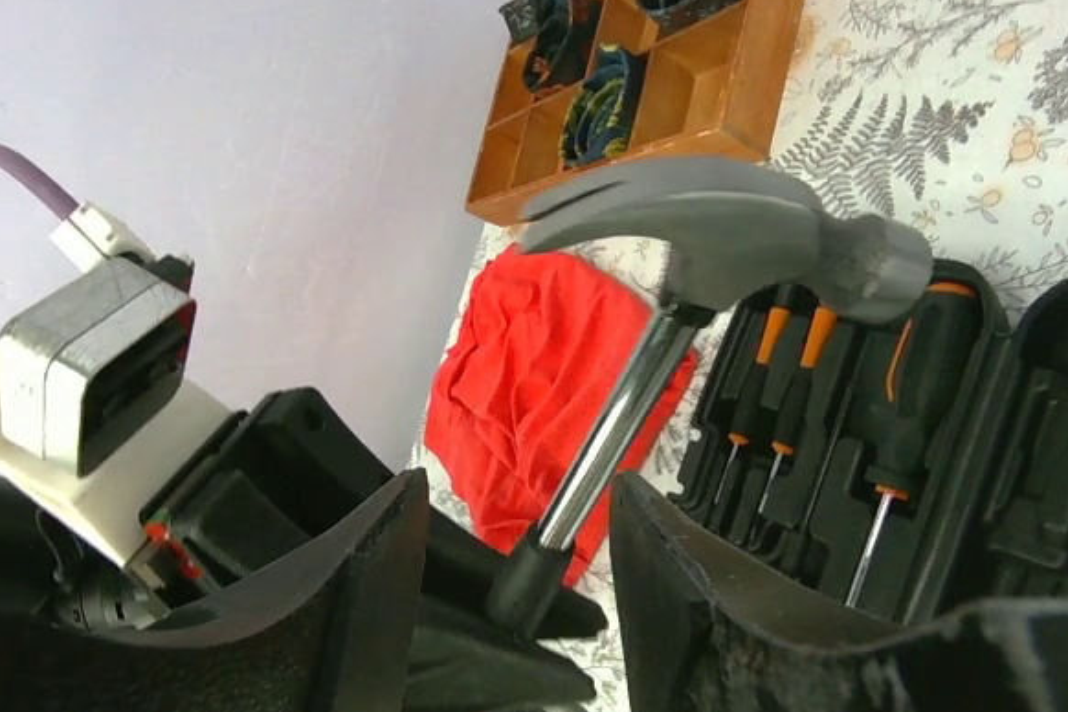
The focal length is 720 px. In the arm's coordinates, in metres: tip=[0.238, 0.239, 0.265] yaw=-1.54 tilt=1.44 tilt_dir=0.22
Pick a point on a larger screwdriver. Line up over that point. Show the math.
Larger screwdriver: pixel (940, 333)
Where the gripper would land: (1028, 605)
Offset right in the picture ≈ 0.004 m
Offset up in the picture ≈ 0.115 m
Picture right, in the arm's axes = (cos(yaw), sin(yaw)) = (cos(-1.54), sin(-1.54)) = (0.031, -1.000)
Picture up, in the arm's axes = (-sin(yaw), cos(yaw)) = (1.000, 0.031)
Move = offset right · picture right + offset up · picture up = 0.004 · (0.031, -1.000) + 0.115 · (1.000, 0.031) = (0.115, 0.000) m
Goal = tip + move = (0.238, 0.239) + (0.115, 0.000) = (0.353, 0.239) m
Length of the move = √(0.115² + 0.000²) = 0.115 m
Already lined up (within 0.02 m)? 0.115 ≥ 0.02, so no
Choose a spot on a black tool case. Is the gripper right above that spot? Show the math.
Black tool case: pixel (1001, 520)
Where the gripper would land: (1028, 605)
Offset right in the picture ≈ 0.000 m
Offset up in the picture ≈ 0.033 m
Picture right, in the arm's axes = (cos(yaw), sin(yaw)) = (cos(-1.54), sin(-1.54)) = (0.031, -1.000)
Picture up, in the arm's axes = (-sin(yaw), cos(yaw)) = (1.000, 0.031)
Move = offset right · picture right + offset up · picture up = 0.000 · (0.031, -1.000) + 0.033 · (1.000, 0.031) = (0.033, 0.001) m
Goal = tip + move = (0.238, 0.239) + (0.033, 0.001) = (0.271, 0.240) m
Length of the move = √(0.033² + 0.001²) = 0.033 m
Lined up (within 0.02 m)? 0.033 ≥ 0.02, so no
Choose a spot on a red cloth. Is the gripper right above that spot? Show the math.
Red cloth: pixel (553, 331)
Where the gripper would land: (1028, 605)
Offset right in the picture ≈ -0.271 m
Offset up in the picture ≈ 0.255 m
Picture right, in the arm's axes = (cos(yaw), sin(yaw)) = (cos(-1.54), sin(-1.54)) = (0.031, -1.000)
Picture up, in the arm's axes = (-sin(yaw), cos(yaw)) = (1.000, 0.031)
Move = offset right · picture right + offset up · picture up = -0.271 · (0.031, -1.000) + 0.255 · (1.000, 0.031) = (0.247, 0.279) m
Goal = tip + move = (0.238, 0.239) + (0.247, 0.279) = (0.485, 0.518) m
Length of the move = √(0.247² + 0.279²) = 0.373 m
Lined up (within 0.02 m)? 0.373 ≥ 0.02, so no
